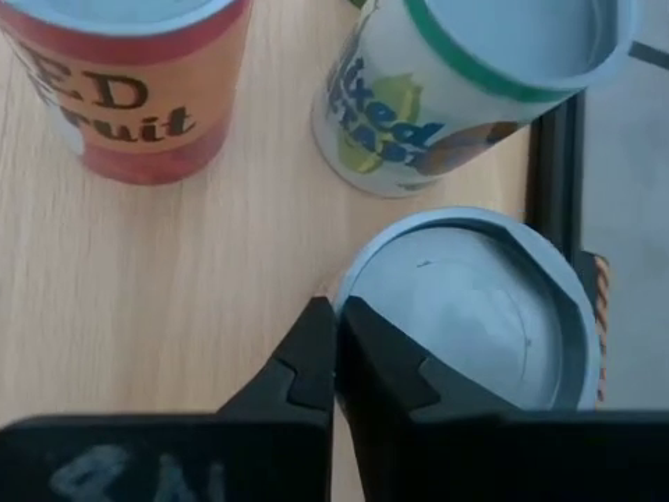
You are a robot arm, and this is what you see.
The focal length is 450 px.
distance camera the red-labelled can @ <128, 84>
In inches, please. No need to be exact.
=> around 4 in
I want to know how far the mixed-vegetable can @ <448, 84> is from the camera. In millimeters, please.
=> around 114 mm
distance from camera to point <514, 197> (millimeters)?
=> around 259 mm
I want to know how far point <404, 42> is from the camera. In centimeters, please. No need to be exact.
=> around 11 cm
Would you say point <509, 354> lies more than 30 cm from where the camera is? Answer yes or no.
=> no
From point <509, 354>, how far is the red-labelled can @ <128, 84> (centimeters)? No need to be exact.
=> around 11 cm
